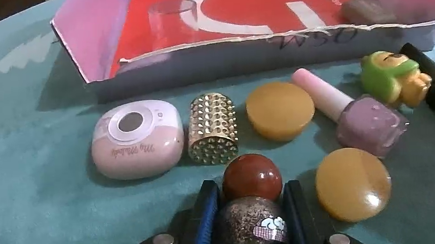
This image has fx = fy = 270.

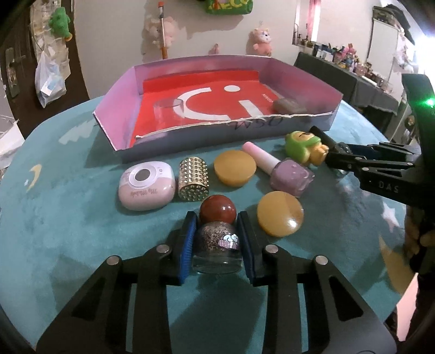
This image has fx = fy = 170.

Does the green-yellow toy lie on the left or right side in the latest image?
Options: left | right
right
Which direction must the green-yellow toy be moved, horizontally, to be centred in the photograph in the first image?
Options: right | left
left
